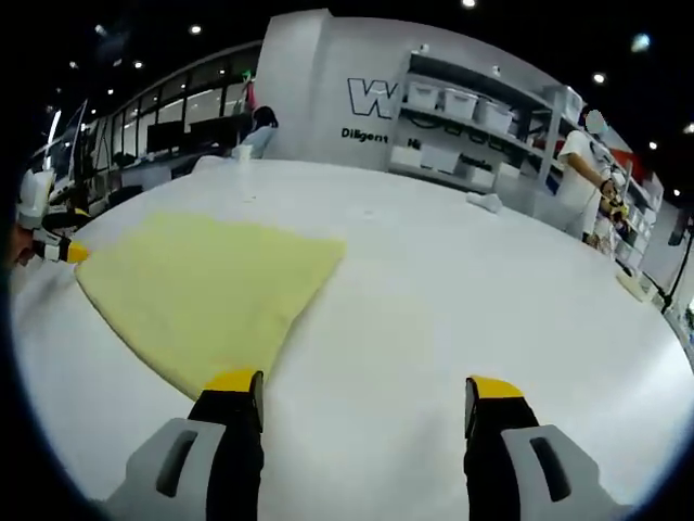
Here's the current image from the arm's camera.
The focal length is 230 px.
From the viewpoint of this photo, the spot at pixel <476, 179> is 6.0 feet away.
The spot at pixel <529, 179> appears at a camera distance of 5.5 feet.
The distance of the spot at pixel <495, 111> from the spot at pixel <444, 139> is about 2.5 feet.
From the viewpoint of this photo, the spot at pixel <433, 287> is 0.8 feet away.
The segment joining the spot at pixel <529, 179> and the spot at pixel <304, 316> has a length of 8.2 feet.
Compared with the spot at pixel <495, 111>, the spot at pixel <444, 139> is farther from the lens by 2.4 feet.
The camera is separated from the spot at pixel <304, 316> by 0.6 feet.
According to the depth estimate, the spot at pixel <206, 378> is 0.3 feet from the camera.
